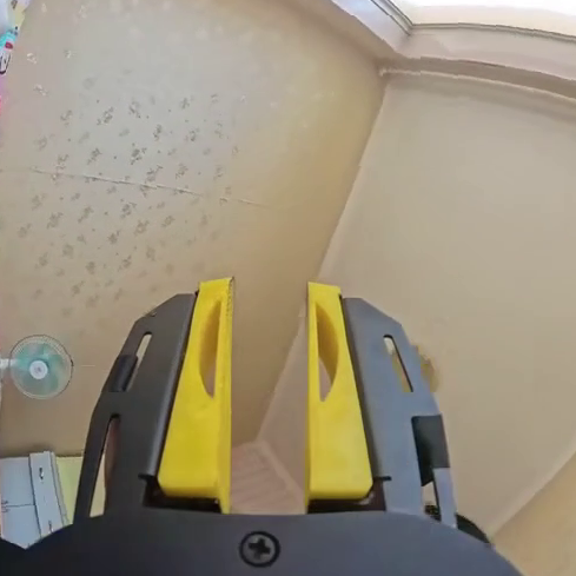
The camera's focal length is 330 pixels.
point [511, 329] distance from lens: 7.4 ft
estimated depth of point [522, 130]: 6.9 ft
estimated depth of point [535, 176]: 6.8 ft
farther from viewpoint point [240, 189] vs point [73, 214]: point [240, 189]
